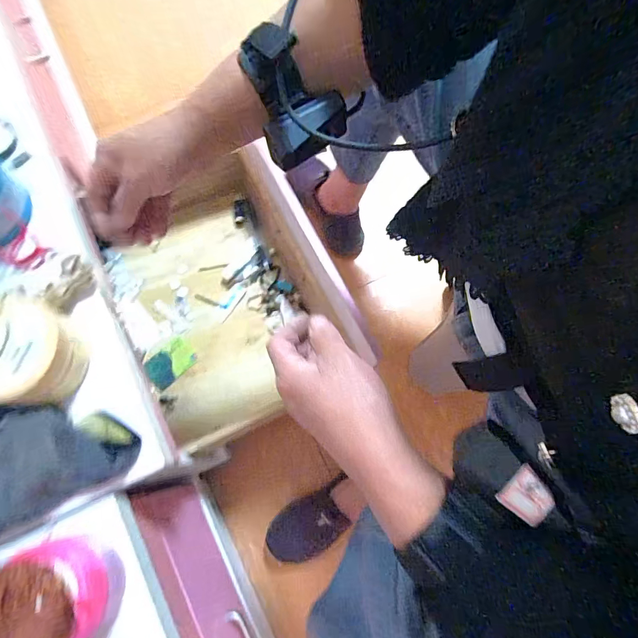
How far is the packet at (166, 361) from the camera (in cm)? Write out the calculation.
Edges: (148, 379), (192, 347)
True size ≈ 8.5 cm
Apparent size = √((192 − 148)² + (379 − 347)²) = 54 px
Focal length ≈ 370 px
Depth = focal length × true size / apparent size = 370 × 8.5 / 54 = 58.2 cm
